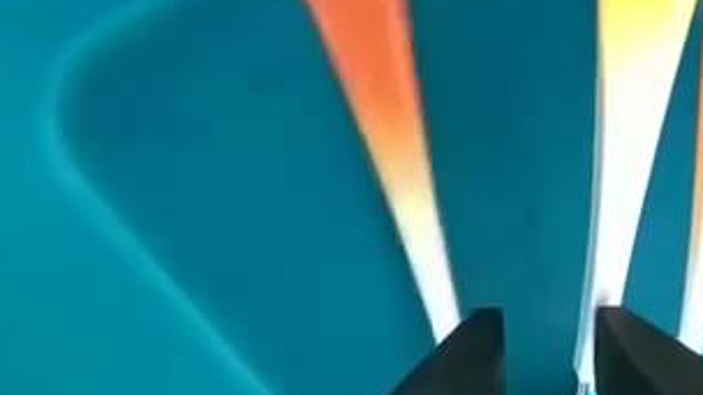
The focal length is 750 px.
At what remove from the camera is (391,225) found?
14.3 centimetres

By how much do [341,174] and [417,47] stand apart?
0.027 meters

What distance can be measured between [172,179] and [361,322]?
0.146 ft

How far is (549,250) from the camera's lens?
0.471ft

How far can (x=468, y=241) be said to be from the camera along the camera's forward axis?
0.469ft

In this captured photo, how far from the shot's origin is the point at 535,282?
5.72 inches

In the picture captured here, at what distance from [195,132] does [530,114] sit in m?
0.060

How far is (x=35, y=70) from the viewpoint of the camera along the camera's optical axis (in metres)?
0.134

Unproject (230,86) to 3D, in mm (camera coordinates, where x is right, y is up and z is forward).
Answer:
(-20, 19, 136)

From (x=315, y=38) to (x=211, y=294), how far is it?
0.053 metres

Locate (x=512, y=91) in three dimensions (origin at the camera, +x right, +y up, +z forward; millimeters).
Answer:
(30, 20, 135)

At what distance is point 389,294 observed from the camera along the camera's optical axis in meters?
0.147

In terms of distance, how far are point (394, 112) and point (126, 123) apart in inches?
1.84

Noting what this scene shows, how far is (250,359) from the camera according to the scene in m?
0.152

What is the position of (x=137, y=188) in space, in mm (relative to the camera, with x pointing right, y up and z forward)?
(-37, 2, 142)

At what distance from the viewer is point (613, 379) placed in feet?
0.286

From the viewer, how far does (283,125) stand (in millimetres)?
138

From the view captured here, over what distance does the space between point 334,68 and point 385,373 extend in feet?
0.203
